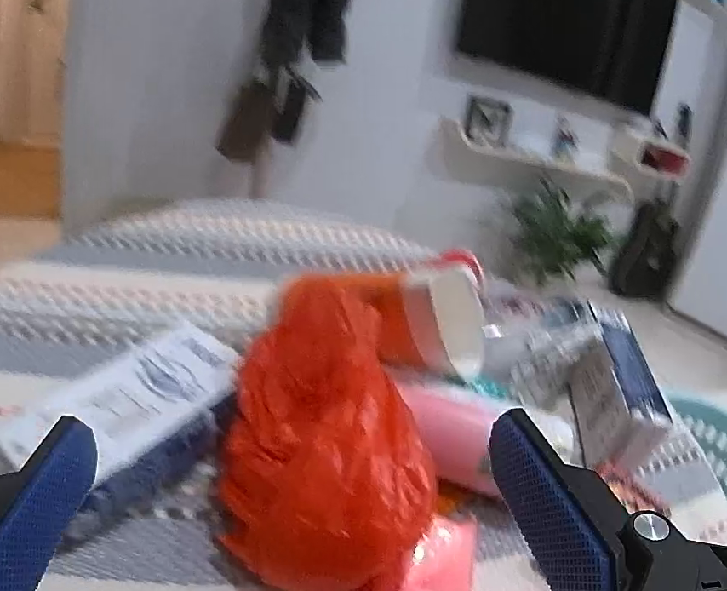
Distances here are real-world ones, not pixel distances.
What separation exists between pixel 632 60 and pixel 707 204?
2.829 ft

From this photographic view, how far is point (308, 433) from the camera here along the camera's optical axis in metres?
0.208

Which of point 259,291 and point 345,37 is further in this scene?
point 345,37

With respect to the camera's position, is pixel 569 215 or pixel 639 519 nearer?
pixel 639 519

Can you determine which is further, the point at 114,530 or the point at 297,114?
the point at 297,114

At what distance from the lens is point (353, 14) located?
1.643m

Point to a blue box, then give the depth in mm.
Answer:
(623,387), 311 mm

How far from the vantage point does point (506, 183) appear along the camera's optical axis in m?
2.145

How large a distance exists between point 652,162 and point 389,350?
245.0 centimetres

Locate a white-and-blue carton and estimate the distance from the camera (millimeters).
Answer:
(125, 396), 228 millimeters

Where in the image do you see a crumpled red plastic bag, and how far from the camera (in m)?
[325, 447], 0.198 m

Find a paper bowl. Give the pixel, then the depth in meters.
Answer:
(436, 323), 0.261 meters

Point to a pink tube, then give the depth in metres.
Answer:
(453,438), 0.257 metres

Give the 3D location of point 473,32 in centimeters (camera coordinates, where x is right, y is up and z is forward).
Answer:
(43.0, 95.4, 173.3)

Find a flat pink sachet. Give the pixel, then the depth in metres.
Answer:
(427, 575), 0.204 metres

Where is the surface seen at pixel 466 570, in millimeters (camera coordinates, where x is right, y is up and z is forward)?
(50, -125, 213)

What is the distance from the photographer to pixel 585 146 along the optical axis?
2169 millimetres

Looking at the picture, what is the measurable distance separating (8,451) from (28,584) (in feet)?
0.479

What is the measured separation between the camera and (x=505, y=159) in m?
2.087

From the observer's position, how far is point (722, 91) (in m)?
2.208

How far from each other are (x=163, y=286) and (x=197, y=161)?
1.551 m

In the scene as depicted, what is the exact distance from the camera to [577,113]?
207.6 centimetres

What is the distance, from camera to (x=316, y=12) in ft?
4.107
